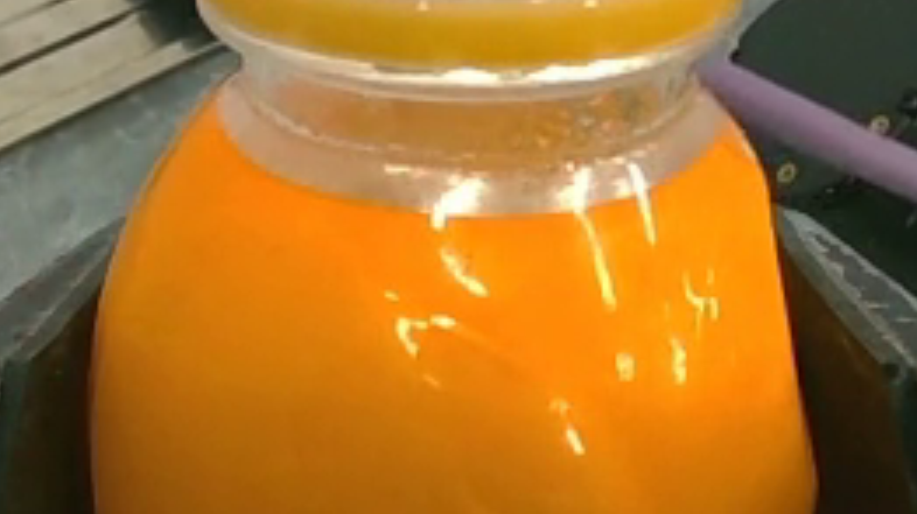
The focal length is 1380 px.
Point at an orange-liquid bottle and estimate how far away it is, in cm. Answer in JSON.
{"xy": [449, 449], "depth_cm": 8.7}
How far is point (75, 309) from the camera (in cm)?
11.1
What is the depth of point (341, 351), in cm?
9.1
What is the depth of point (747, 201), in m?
0.11
